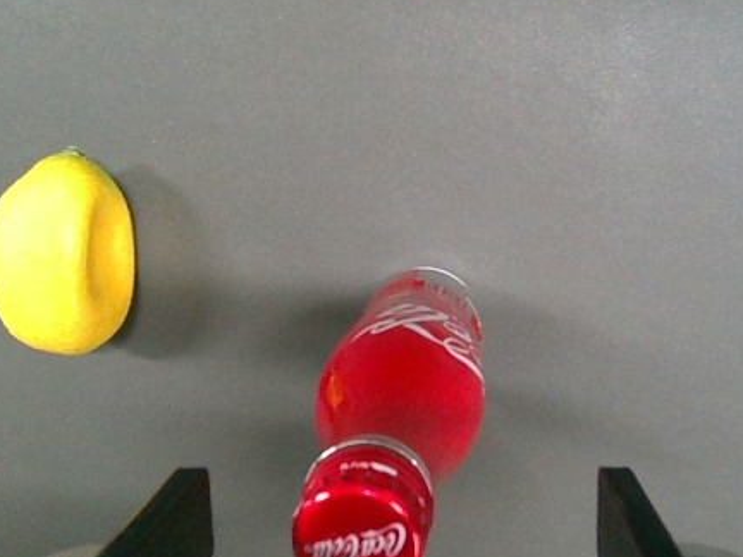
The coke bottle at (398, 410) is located 1.6 cm from the end effector's fingertips.
